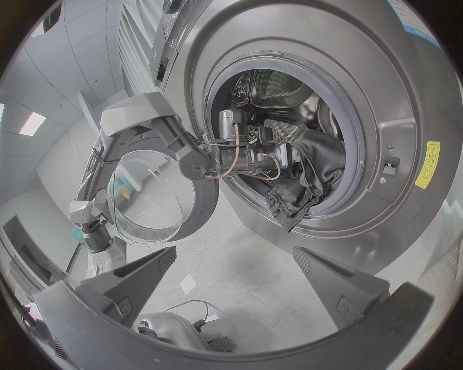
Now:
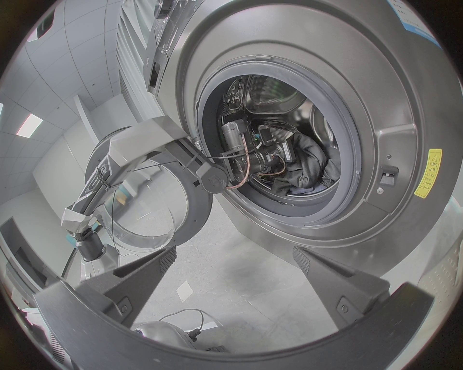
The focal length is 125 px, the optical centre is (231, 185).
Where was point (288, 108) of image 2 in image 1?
[294, 102]
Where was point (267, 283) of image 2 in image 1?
[271, 275]
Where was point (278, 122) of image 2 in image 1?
[283, 115]
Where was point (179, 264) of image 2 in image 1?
[184, 257]
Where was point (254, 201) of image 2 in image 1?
[261, 193]
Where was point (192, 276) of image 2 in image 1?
[197, 268]
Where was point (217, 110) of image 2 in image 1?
[225, 103]
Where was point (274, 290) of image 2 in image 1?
[278, 282]
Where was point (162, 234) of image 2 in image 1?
[169, 226]
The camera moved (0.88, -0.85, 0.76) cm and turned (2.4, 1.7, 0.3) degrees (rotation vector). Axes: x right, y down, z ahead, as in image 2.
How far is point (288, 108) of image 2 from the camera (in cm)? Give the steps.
In image 1: (294, 102)
Lens distortion: too large to triangulate
Depth by eye ≈ 34.4 cm
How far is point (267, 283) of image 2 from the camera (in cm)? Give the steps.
In image 1: (271, 275)
Lens distortion: too large to triangulate
Depth by eye ≈ 41.4 cm
